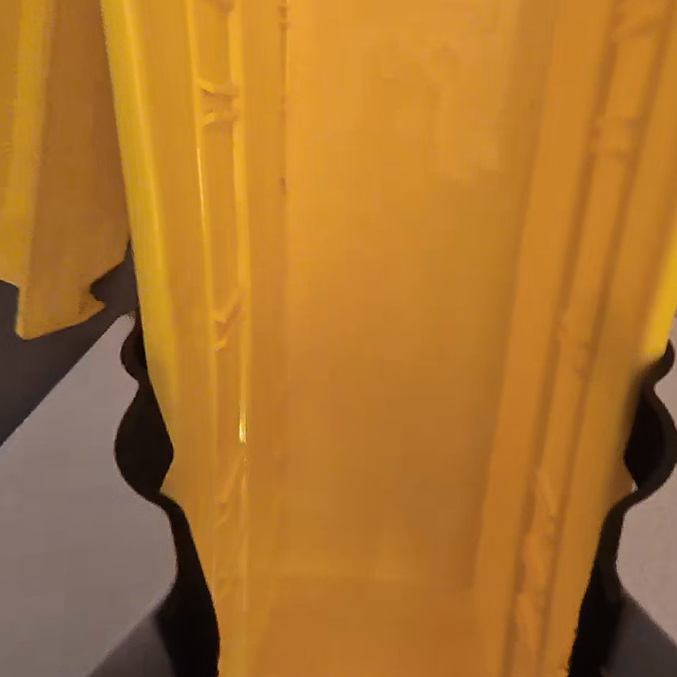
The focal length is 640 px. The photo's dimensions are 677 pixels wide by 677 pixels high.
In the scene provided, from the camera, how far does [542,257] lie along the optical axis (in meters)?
0.18

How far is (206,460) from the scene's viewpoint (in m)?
0.15

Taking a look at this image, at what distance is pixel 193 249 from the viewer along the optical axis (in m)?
0.13

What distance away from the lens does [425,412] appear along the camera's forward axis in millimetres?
233

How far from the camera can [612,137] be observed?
0.443 ft

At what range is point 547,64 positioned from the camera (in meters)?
0.18

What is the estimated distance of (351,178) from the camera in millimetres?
204
